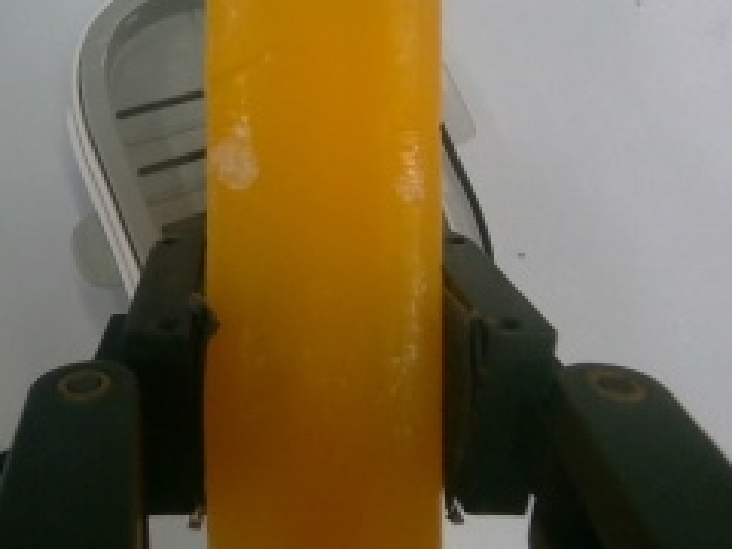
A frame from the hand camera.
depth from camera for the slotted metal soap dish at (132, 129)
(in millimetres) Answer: The distance between the lens and the slotted metal soap dish at (132, 129) is 164 millimetres.
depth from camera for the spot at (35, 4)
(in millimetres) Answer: The distance between the lens and the spot at (35, 4) is 199 millimetres.
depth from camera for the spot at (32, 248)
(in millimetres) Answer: The distance between the lens and the spot at (32, 248) is 196 millimetres.
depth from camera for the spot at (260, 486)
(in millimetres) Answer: The distance between the lens and the spot at (260, 486) is 80 millimetres.
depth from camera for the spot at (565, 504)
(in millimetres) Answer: The distance between the lens and the spot at (565, 504) is 73 millimetres.
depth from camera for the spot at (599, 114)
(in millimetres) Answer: The distance between the lens and the spot at (599, 114) is 239 millimetres.
